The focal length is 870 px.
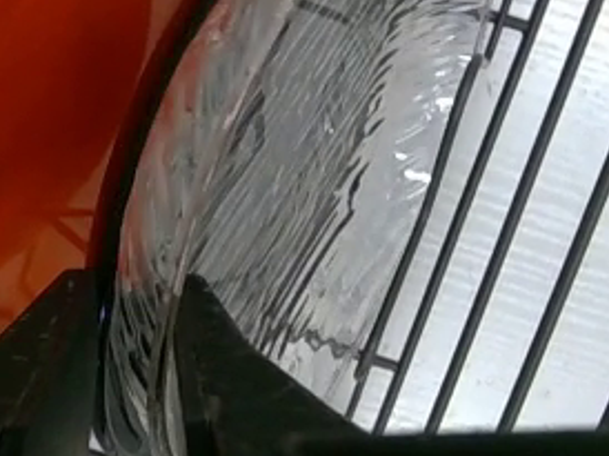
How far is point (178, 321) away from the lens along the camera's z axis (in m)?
0.12

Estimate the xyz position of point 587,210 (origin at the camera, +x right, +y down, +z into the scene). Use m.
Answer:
(0.089, -0.006, 0.296)

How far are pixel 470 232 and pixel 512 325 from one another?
35 mm

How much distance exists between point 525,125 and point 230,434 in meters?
0.23

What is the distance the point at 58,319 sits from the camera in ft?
0.38

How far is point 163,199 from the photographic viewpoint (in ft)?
0.45

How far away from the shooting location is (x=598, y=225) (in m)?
0.30

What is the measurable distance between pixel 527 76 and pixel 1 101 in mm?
180

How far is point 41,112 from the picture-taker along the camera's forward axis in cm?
17.9

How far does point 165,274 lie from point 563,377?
0.672 feet

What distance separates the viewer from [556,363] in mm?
307

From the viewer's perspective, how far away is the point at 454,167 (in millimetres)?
290

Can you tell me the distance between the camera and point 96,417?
150mm

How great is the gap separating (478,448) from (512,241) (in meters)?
0.27

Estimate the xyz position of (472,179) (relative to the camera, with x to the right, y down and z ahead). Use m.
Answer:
(0.053, -0.016, 0.291)

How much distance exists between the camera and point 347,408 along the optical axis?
0.30 m

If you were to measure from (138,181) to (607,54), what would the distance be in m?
0.19

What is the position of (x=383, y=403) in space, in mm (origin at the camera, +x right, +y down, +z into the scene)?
(26, 60, 307)
